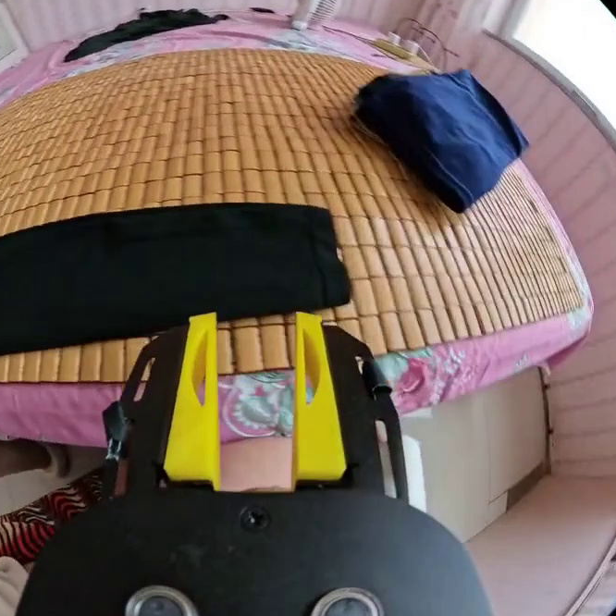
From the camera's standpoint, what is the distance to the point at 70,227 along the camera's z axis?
197mm

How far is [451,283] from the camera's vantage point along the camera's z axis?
0.292 metres

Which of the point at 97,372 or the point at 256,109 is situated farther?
the point at 256,109

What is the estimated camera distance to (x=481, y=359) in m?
0.277

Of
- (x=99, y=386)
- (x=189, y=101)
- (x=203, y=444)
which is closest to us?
(x=203, y=444)

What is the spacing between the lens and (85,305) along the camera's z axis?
0.175 metres

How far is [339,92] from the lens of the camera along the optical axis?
1.402 ft

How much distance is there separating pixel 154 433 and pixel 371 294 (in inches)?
9.03

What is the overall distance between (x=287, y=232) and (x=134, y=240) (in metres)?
0.153

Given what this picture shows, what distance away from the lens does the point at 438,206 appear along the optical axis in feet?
1.124

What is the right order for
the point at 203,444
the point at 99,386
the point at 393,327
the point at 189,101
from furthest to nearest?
the point at 189,101, the point at 393,327, the point at 99,386, the point at 203,444

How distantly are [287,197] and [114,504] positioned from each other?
0.964 ft

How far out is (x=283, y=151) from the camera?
0.306 meters

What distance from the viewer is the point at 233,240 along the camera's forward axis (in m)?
0.235

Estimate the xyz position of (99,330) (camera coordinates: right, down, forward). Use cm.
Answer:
(-17.6, 1.9, 17.2)

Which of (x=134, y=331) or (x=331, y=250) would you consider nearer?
(x=134, y=331)

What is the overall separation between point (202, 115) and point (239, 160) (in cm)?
14.2

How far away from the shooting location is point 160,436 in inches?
2.27

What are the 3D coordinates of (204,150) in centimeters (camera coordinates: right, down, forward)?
(-12.4, -20.6, 28.0)

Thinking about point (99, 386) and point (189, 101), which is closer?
point (99, 386)

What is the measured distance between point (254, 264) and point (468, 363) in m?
0.259

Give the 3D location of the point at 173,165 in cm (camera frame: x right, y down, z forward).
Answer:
(-15.8, -17.9, 26.2)

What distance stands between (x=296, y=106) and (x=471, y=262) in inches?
14.33
